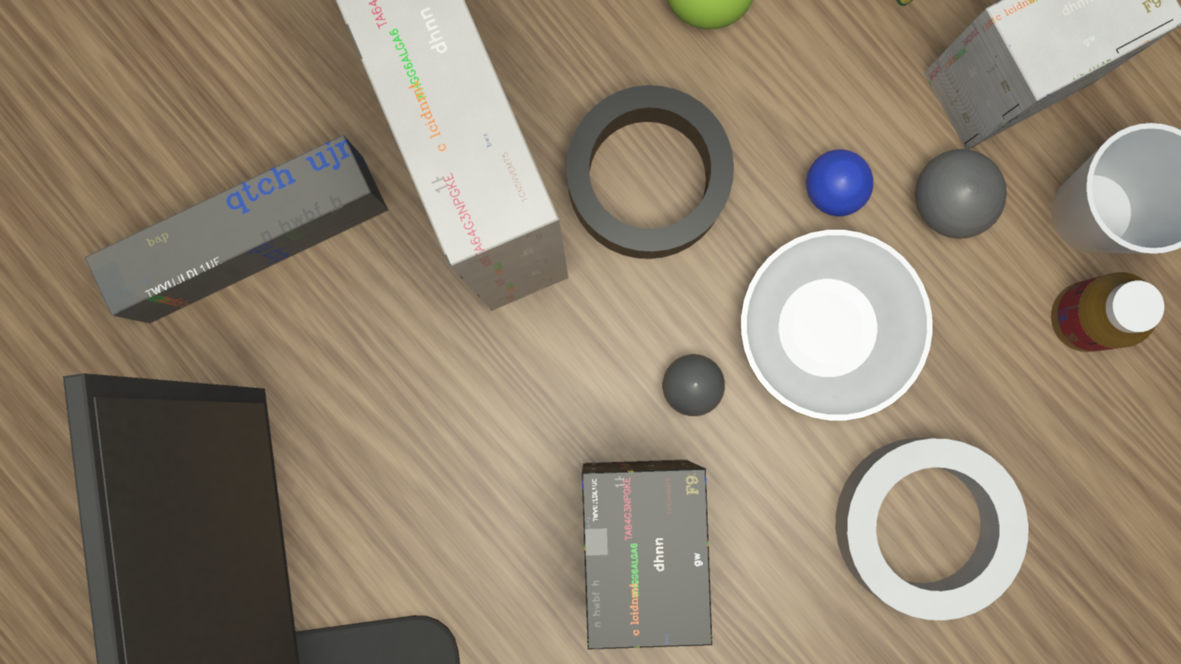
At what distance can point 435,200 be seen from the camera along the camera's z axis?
2.329ft

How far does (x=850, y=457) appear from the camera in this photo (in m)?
1.007

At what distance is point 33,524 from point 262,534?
0.243m

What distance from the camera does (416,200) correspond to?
1.016 m

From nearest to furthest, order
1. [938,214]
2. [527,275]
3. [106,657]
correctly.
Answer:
[106,657], [527,275], [938,214]

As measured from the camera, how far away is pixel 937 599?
0.955m

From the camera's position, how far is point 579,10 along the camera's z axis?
102.3 centimetres

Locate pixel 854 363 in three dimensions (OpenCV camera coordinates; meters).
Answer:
(0.171, 0.020, 1.006)

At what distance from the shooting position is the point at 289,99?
1.020 metres

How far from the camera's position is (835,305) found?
100.8cm

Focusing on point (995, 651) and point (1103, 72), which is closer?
point (1103, 72)

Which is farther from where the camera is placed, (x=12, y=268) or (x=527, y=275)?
(x=12, y=268)

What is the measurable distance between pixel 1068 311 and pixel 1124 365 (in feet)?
0.225

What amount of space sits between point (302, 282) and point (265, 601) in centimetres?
25.5

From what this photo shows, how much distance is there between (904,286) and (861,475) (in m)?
0.124

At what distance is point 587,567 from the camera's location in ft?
2.731

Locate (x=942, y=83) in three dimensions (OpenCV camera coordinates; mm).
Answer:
(224, -159, 993)
